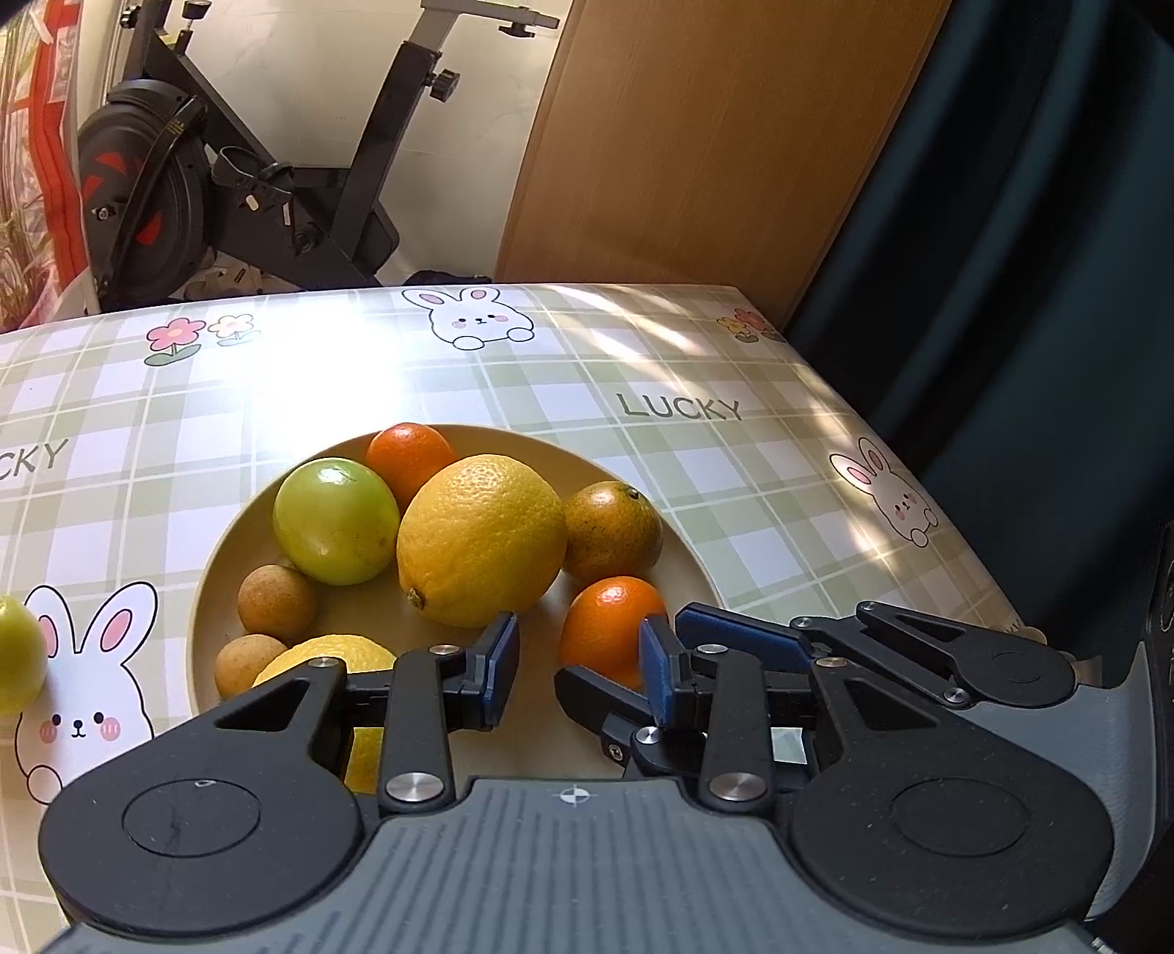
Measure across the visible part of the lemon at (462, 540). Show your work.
Physical size ≈ 5.5 cm
Edges: (398, 540), (566, 540)
Size in pixels = 566 − 398 = 168 px
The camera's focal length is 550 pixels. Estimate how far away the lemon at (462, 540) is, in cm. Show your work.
Distance from the camera = focal length × physical size / size in pixels = 550 × 5.5 / 168 = 18.0 cm
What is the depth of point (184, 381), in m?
0.236
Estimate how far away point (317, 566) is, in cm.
16.7
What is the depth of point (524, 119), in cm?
92.4
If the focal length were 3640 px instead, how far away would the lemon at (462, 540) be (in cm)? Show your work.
Distance from the camera = focal length × physical size / size in pixels = 3640 × 5.5 / 168 = 119.2 cm
